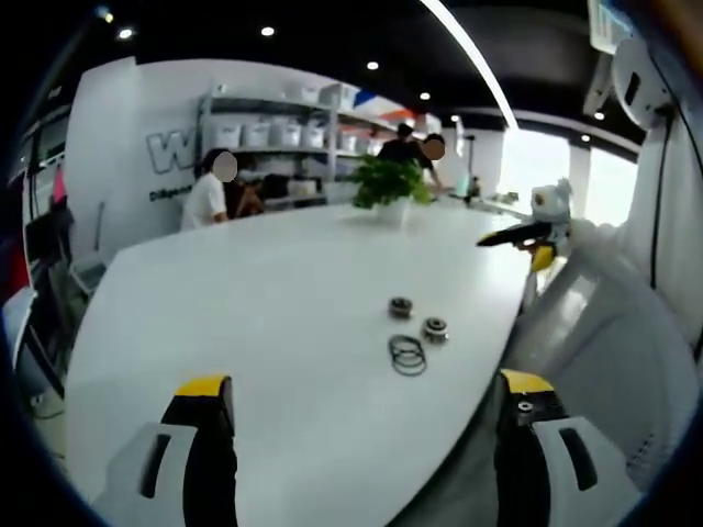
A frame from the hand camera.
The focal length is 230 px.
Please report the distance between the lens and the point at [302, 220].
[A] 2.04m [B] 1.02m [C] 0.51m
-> [B]
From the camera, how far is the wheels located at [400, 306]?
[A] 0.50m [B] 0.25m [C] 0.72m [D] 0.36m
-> [D]
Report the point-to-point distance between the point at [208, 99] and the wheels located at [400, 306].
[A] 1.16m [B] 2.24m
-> [B]
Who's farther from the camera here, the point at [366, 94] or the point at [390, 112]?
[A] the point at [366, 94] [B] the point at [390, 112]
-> [B]
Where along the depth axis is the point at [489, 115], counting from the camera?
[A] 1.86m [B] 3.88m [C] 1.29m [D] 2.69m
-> [B]
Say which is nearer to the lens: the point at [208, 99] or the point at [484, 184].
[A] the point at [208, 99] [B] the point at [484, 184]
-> [A]
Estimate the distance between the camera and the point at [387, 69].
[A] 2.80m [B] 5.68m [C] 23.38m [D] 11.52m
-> [A]
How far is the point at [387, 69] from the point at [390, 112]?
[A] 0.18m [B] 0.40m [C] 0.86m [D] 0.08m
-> [C]
